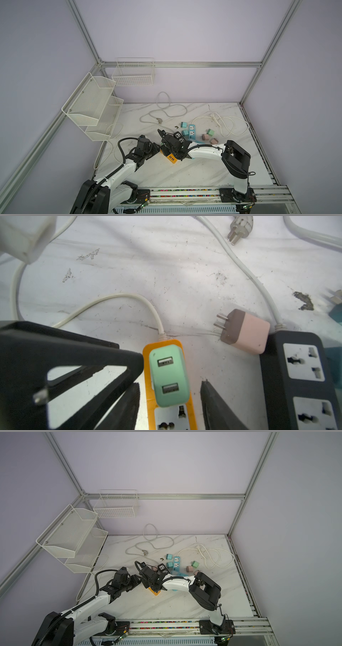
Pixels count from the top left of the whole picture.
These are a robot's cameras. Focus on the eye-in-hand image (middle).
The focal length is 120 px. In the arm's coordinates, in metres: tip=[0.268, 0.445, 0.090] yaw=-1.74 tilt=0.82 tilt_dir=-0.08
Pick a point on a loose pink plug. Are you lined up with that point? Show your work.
Loose pink plug: at (246, 333)
Where the gripper would land if lowered straight down: (167, 388)
Error right in the picture ≈ 0.090 m
Error up in the picture ≈ 0.049 m
Picture right, in the arm's axes = (cos(yaw), sin(yaw)) = (cos(-1.74), sin(-1.74)) = (-0.168, -0.986)
Picture up, in the arm's axes = (-sin(yaw), cos(yaw)) = (0.986, -0.168)
Move = error right * picture right + error up * picture up = 0.090 * (-0.168, -0.986) + 0.049 * (0.986, -0.168) = (0.033, -0.097) m
Target = tip + move = (0.268, 0.445) + (0.033, -0.097) = (0.301, 0.348) m
Distance to move = sqrt(0.033^2 + (-0.097)^2) = 0.102 m
Lined up (within 0.02 m)? 0.102 >= 0.02, so no
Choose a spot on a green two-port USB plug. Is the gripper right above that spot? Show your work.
Green two-port USB plug: at (168, 373)
Where the gripper would land if lowered straight down: (167, 388)
Error right in the picture ≈ 0.001 m
Error up in the picture ≈ 0.010 m
Picture right, in the arm's axes = (cos(yaw), sin(yaw)) = (cos(-1.74), sin(-1.74)) = (-0.168, -0.986)
Picture up, in the arm's axes = (-sin(yaw), cos(yaw)) = (0.986, -0.168)
Move = error right * picture right + error up * picture up = 0.001 * (-0.168, -0.986) + 0.010 * (0.986, -0.168) = (0.010, -0.003) m
Target = tip + move = (0.268, 0.445) + (0.010, -0.003) = (0.278, 0.442) m
Distance to move = sqrt(0.010^2 + (-0.003)^2) = 0.010 m
Lined up (within 0.02 m)? 0.010 < 0.02, so yes
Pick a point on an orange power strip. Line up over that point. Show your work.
Orange power strip: at (147, 383)
Where the gripper would land if lowered straight down: (167, 388)
Error right in the picture ≈ -0.027 m
Error up in the picture ≈ -0.002 m
Picture right, in the arm's axes = (cos(yaw), sin(yaw)) = (cos(-1.74), sin(-1.74)) = (-0.168, -0.986)
Picture up, in the arm's axes = (-sin(yaw), cos(yaw)) = (0.986, -0.168)
Move = error right * picture right + error up * picture up = -0.027 * (-0.168, -0.986) + (-0.002) * (0.986, -0.168) = (0.003, 0.027) m
Target = tip + move = (0.268, 0.445) + (0.003, 0.027) = (0.271, 0.472) m
Distance to move = sqrt(0.003^2 + 0.027^2) = 0.027 m
Lined up before the move (within 0.02 m)? 0.027 >= 0.02, so no
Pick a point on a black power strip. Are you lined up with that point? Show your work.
Black power strip: at (277, 383)
Where the gripper would land if lowered straight down: (167, 388)
Error right in the picture ≈ 0.114 m
Error up in the picture ≈ -0.003 m
Picture right, in the arm's axes = (cos(yaw), sin(yaw)) = (cos(-1.74), sin(-1.74)) = (-0.168, -0.986)
Picture up, in the arm's axes = (-sin(yaw), cos(yaw)) = (0.986, -0.168)
Move = error right * picture right + error up * picture up = 0.114 * (-0.168, -0.986) + (-0.003) * (0.986, -0.168) = (-0.022, -0.112) m
Target = tip + move = (0.268, 0.445) + (-0.022, -0.112) = (0.246, 0.333) m
Distance to move = sqrt((-0.022)^2 + (-0.112)^2) = 0.114 m
Lined up (within 0.02 m)? 0.114 >= 0.02, so no
